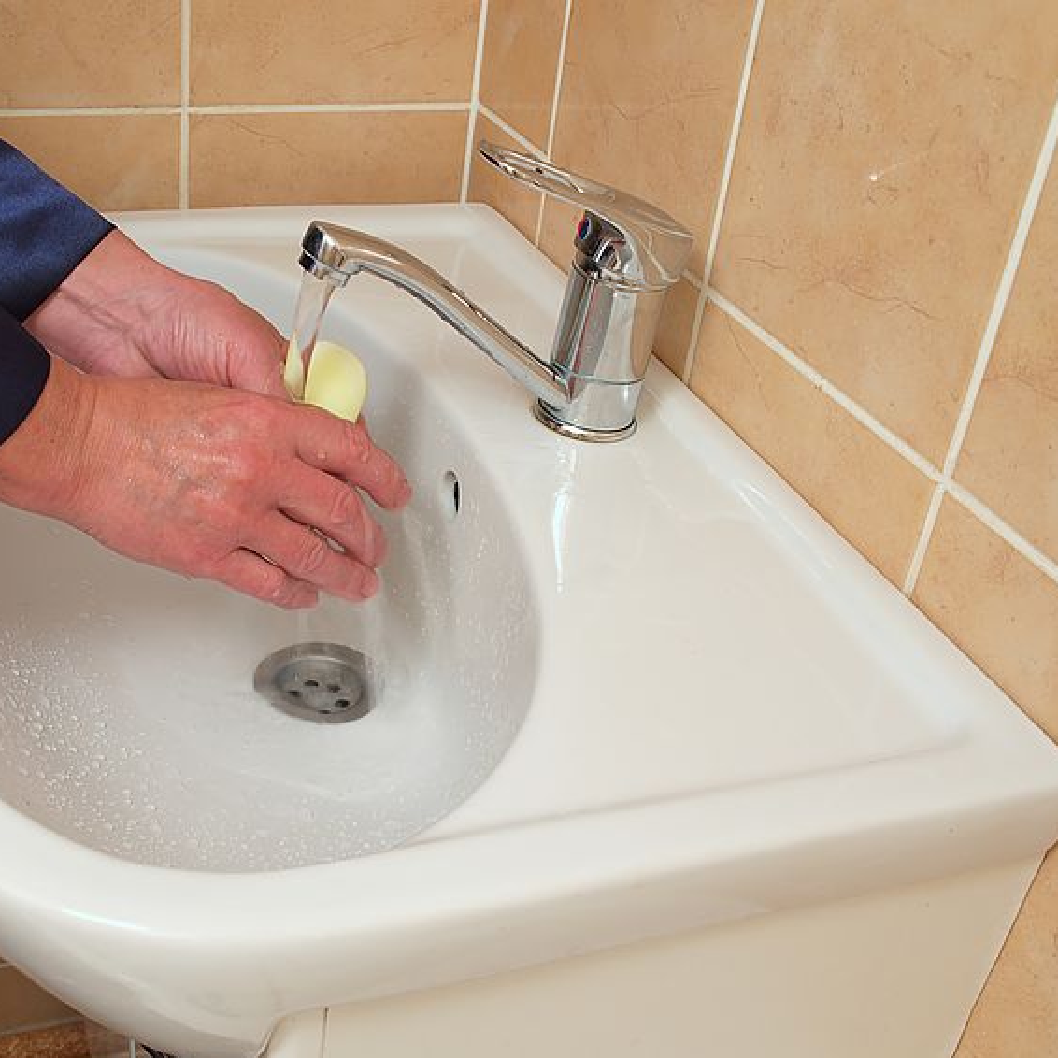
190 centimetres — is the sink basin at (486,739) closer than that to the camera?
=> yes
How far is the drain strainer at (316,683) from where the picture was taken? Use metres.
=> 1.112 metres
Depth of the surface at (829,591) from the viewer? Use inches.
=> 37.6 inches
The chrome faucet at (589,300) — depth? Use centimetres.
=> 102.5 centimetres
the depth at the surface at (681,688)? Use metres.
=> 0.896 metres
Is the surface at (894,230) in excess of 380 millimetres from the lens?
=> yes
